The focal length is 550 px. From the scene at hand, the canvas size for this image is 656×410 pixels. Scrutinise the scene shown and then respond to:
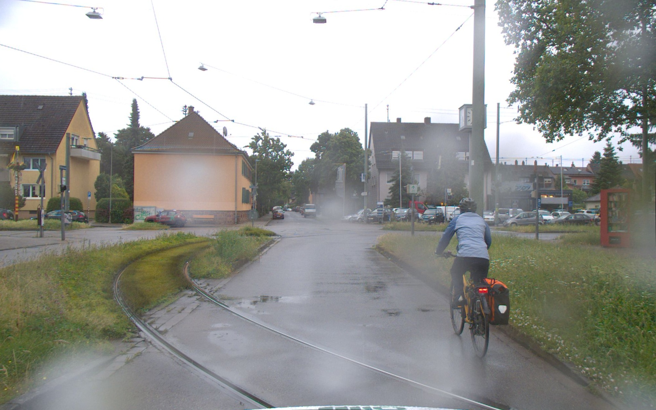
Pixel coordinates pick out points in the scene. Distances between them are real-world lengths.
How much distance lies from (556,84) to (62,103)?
186 feet

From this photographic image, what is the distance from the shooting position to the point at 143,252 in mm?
17753

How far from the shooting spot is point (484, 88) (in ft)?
44.6

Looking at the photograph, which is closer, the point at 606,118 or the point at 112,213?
the point at 606,118

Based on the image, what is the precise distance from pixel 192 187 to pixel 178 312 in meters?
47.4

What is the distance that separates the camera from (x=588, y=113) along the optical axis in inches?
1028

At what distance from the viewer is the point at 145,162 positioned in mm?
53651

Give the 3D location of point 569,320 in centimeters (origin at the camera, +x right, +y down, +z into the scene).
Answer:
(270, 130, 632)

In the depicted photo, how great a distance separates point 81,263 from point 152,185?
142ft

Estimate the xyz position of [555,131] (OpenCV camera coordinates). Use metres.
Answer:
(10.76, -3.26, 26.75)

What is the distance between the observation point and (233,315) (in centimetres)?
789

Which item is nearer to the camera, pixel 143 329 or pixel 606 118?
pixel 143 329

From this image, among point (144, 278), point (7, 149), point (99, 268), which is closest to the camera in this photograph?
point (144, 278)

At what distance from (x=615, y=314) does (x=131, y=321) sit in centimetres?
580

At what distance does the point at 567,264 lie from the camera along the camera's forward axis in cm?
1068

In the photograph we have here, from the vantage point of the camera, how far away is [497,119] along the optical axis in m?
55.8

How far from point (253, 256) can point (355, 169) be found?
55953 millimetres

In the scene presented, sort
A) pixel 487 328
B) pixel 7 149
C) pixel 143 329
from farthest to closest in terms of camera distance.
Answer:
pixel 7 149 → pixel 143 329 → pixel 487 328

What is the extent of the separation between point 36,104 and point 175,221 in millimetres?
25605

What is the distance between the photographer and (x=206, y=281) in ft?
39.0

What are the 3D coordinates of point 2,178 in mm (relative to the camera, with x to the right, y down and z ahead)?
(-33763, -2238, 56300)

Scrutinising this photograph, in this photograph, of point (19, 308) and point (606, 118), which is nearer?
point (19, 308)

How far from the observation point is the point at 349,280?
1229 cm
